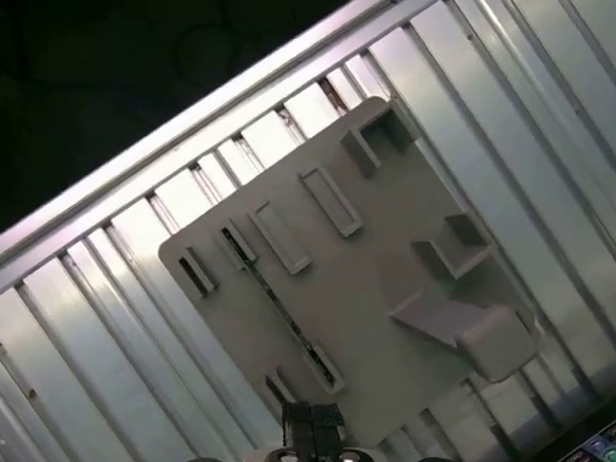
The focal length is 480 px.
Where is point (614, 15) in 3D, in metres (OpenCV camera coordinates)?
(0.244, -0.172, 0.396)

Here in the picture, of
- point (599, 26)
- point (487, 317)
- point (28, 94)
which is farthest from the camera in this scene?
point (28, 94)

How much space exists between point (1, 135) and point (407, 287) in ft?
3.826

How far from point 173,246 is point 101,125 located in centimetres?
93.9

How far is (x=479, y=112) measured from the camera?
1.263ft

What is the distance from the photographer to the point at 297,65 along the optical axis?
37.5 cm

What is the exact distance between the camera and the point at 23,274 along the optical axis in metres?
0.348

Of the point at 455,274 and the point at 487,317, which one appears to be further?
the point at 455,274

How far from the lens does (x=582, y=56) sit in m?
0.394

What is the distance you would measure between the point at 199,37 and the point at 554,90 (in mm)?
989

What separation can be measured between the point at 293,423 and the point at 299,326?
21.7cm

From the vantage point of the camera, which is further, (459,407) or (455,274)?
(459,407)

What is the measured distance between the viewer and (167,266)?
354 mm

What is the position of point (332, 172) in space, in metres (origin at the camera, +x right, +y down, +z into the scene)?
(0.018, -0.044, 0.364)

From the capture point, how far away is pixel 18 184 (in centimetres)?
113.7

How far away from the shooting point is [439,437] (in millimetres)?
375

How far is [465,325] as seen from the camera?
24.5cm

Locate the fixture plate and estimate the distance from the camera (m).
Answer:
[379, 258], 0.366 m
